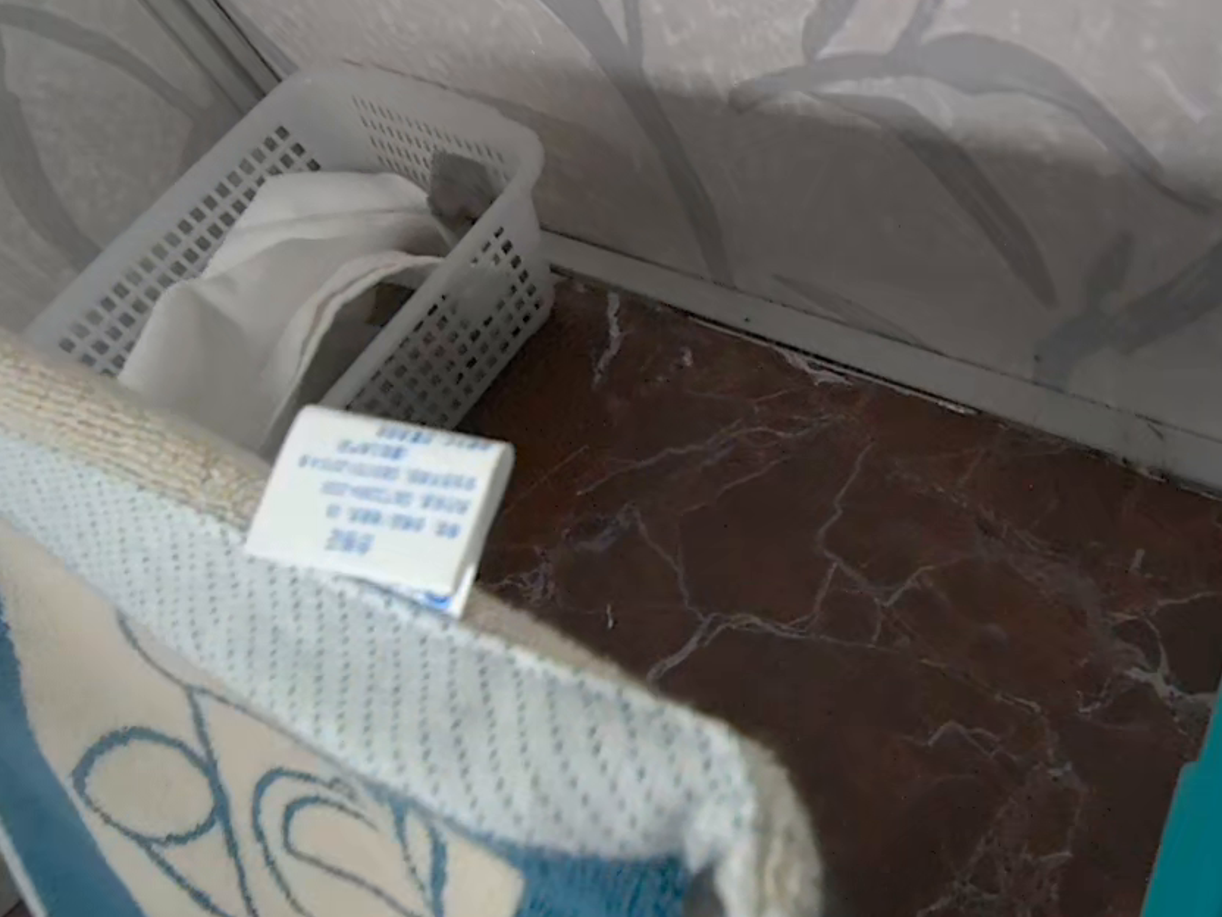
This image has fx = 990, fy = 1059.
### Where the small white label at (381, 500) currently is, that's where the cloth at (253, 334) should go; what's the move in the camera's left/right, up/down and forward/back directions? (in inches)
Right by 7.4 in, down by 1.0 in, back by 13.3 in

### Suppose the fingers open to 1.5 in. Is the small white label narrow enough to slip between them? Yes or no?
Yes

